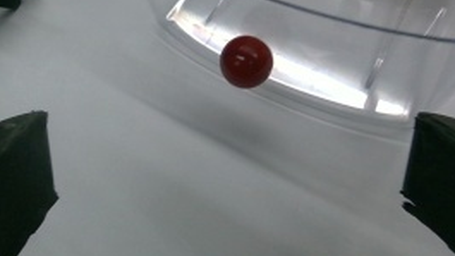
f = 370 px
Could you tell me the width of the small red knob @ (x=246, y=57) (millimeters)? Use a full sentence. To grasp the small red knob @ (x=246, y=57), the gripper must open about 16 mm.
